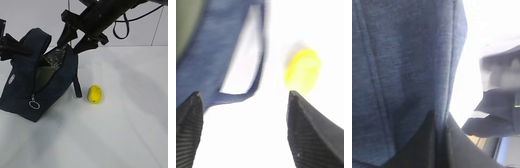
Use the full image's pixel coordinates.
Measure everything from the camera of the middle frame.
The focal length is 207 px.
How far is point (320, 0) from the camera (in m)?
0.294
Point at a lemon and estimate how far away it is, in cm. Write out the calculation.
Location: (302, 72)
Edge pixels: (288, 63), (317, 78)
Size in pixels = √((317 − 288)² + (78 − 63)²) = 33 px
Physical size ≈ 4.8 cm
Distance = focal length × physical size / size in pixels = 207 × 4.8 / 33 = 30.1 cm
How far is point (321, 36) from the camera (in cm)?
29.4
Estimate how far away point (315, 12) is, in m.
0.299
